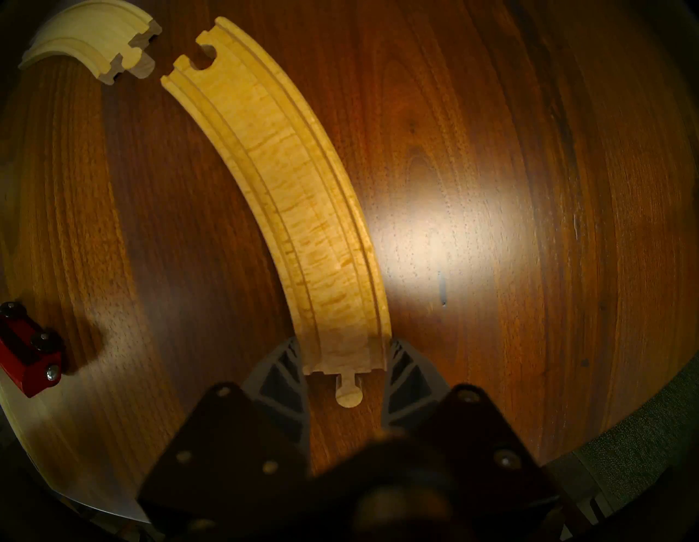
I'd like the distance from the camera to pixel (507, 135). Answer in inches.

4.3

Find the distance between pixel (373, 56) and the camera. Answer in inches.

4.2

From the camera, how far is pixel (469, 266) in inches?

4.6

